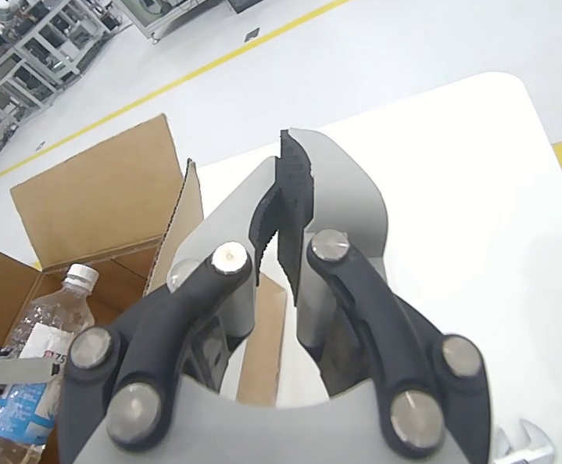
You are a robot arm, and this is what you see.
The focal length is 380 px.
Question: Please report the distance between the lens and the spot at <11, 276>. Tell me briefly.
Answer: Maybe 0.50 meters.

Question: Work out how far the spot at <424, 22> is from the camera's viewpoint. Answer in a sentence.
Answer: The camera is 1.65 meters from the spot at <424, 22>.

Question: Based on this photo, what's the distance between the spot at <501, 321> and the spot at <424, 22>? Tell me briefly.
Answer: Somewhere around 1.78 meters.

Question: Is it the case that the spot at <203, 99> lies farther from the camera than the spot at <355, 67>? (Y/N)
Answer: Y

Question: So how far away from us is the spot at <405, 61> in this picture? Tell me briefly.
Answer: Roughly 1.59 meters.

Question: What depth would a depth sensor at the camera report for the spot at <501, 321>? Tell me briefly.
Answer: 0.35 meters or so.

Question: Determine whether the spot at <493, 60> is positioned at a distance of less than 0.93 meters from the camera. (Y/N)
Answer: N

